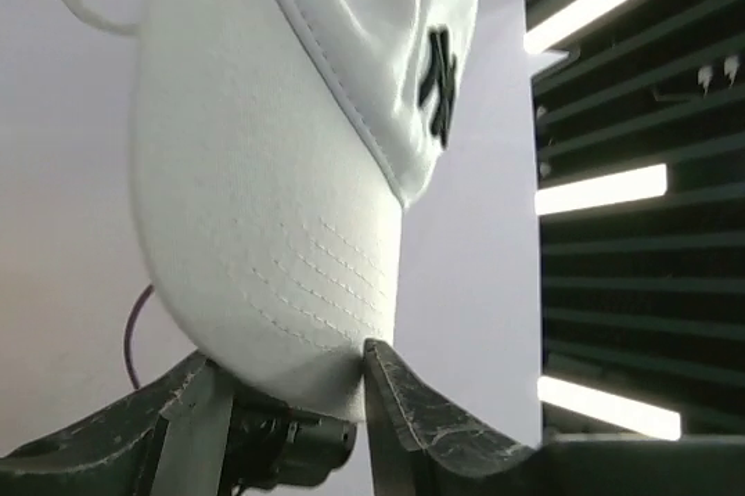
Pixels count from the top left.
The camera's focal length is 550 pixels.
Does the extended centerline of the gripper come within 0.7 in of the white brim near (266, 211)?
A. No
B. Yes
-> A
